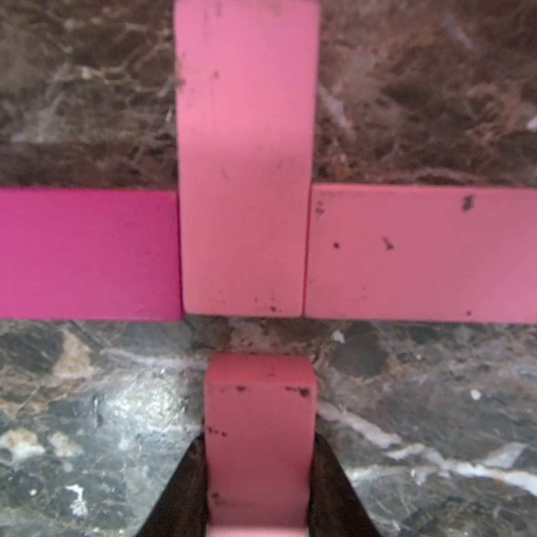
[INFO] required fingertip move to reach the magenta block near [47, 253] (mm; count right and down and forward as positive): -48, -61, 1
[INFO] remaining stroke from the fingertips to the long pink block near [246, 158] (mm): 5
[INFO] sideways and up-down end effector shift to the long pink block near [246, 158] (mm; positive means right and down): -3, -80
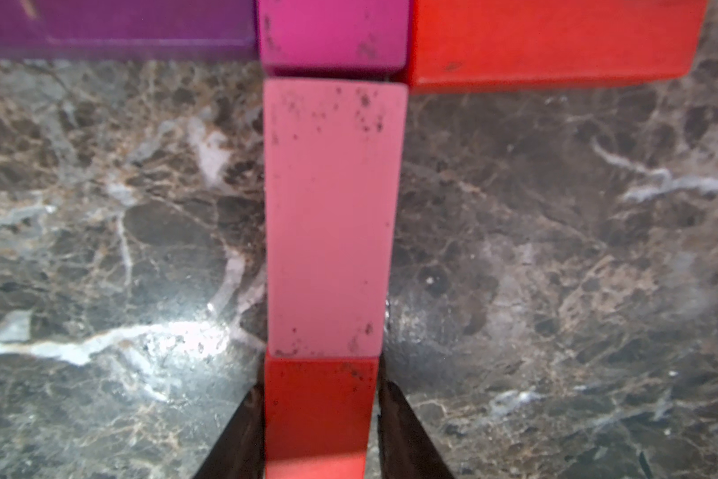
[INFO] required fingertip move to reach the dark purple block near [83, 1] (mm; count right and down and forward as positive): -43, -97, 2
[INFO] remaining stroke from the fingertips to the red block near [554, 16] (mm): 7
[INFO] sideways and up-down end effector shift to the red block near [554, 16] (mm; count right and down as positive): 45, -96
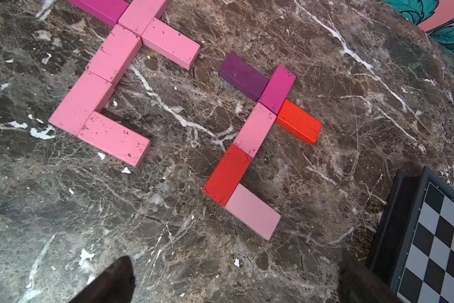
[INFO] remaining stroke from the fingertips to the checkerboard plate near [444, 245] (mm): 131
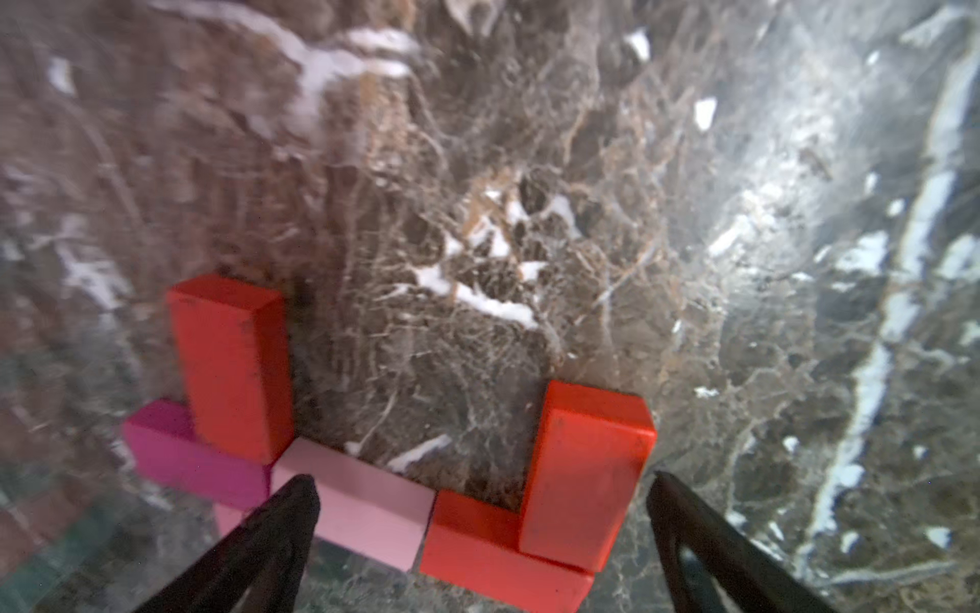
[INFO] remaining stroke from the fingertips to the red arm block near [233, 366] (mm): 27
